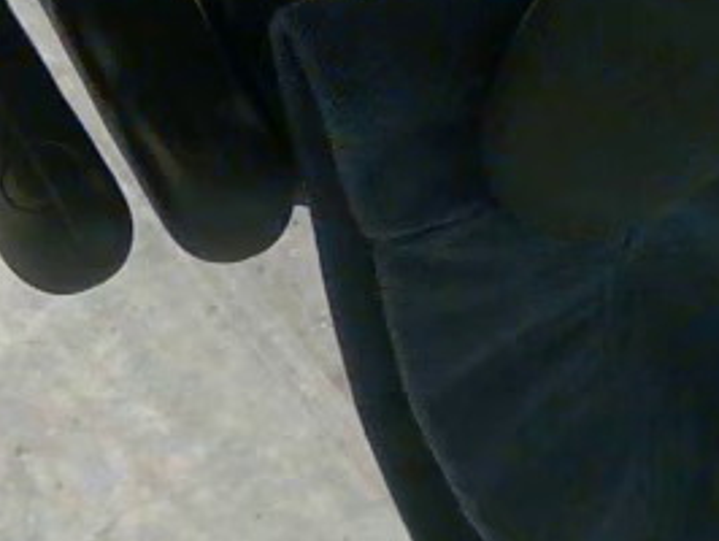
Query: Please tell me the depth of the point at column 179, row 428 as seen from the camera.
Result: 64.2 cm.
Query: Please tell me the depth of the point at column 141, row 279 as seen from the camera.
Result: 64.5 cm.
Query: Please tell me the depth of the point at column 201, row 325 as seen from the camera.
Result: 65.3 cm.
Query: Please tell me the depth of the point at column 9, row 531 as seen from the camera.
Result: 60.5 cm.
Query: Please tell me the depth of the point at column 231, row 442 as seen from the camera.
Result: 65.1 cm.
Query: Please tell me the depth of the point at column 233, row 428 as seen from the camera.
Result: 65.2 cm.
